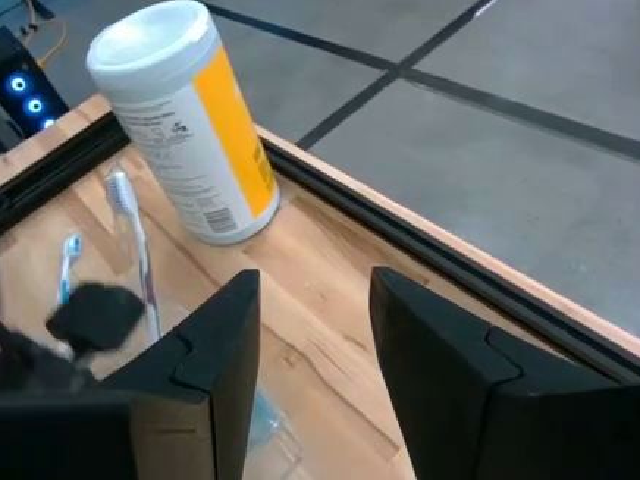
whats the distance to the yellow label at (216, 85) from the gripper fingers roughly 30.0cm
